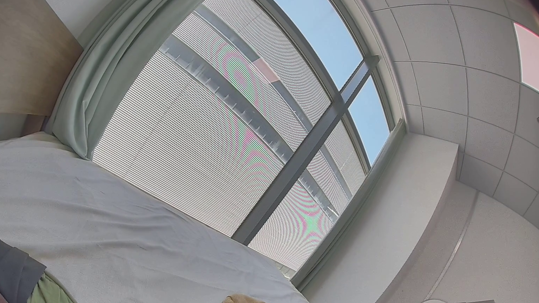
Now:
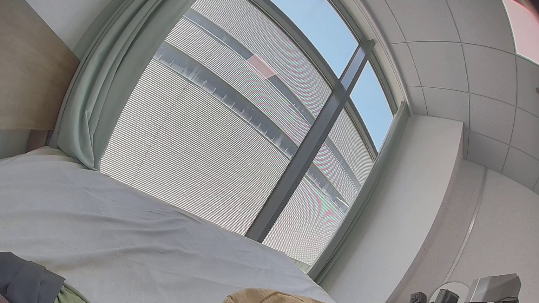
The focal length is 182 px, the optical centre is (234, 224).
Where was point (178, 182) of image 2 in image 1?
[170, 178]
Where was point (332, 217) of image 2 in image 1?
[321, 225]
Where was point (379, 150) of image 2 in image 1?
[372, 164]
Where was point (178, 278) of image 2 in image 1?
[157, 275]
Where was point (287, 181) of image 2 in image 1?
[279, 187]
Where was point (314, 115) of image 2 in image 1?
[312, 123]
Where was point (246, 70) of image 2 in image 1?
[250, 72]
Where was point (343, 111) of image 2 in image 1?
[340, 122]
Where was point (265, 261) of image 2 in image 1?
[249, 265]
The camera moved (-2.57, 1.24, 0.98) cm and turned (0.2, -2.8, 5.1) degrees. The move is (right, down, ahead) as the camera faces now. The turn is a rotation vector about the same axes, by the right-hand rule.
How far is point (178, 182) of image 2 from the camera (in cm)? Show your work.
In image 1: (170, 178)
Lens distortion: small
Without the rotation = (170, 178) rotated by (-0.2, 2.8, -5.1) degrees = (176, 185)
Parallax in y = 185 - 182 = 3 px, too small to triangulate
Depth ~ 117.5 cm
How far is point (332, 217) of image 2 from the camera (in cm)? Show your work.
In image 1: (321, 225)
Lens distortion: too large to triangulate
Depth ~ 190.0 cm
